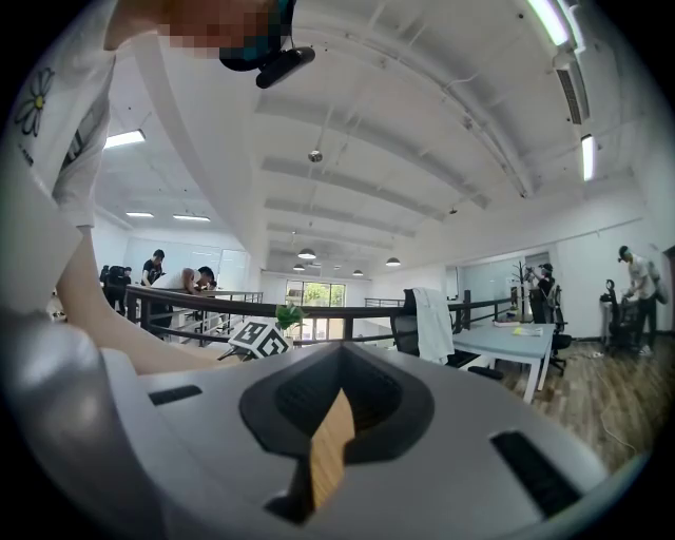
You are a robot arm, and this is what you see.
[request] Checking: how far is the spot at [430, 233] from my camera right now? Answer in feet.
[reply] 17.4 feet or so.
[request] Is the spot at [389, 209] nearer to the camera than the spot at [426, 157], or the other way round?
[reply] The spot at [426, 157] sits closer.
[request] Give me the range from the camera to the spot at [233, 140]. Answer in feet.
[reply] About 4.9 feet.
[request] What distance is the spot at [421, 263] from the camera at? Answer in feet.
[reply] About 18.5 feet.
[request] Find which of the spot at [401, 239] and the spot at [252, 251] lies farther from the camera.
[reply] Farther: the spot at [401, 239]
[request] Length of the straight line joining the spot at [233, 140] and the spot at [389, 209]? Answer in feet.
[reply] Just about 14.0 feet.
